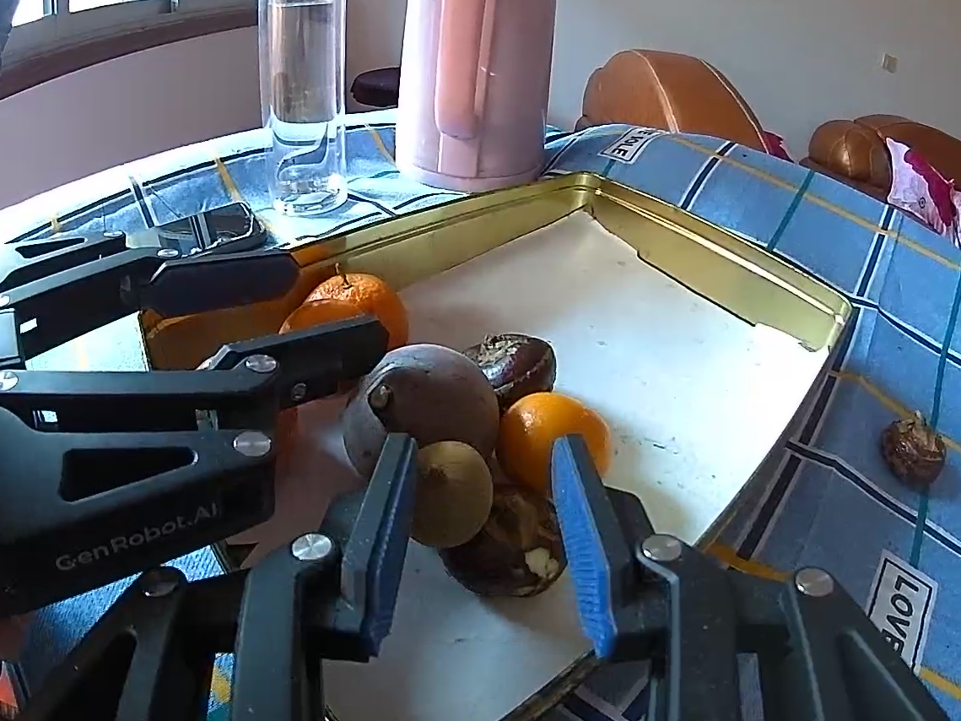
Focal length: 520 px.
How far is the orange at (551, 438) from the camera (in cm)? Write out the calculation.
Physical size ≈ 3.7 cm
Opposite edges: (499, 460), (602, 419)
Apparent size = √((602 - 499)² + (460 - 419)²) = 111 px
Depth = focal length × physical size / apparent size = 520 × 3.7 / 111 = 17.3 cm
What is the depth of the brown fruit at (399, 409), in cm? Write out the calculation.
Physical size ≈ 4.9 cm
Opposite edges: (342, 417), (495, 396)
Apparent size = √((495 - 342)² + (417 - 396)²) = 154 px
Depth = focal length × physical size / apparent size = 520 × 4.9 / 154 = 16.5 cm
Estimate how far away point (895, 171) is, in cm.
170.2
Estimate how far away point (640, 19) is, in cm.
205.0
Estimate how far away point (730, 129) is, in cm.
111.3
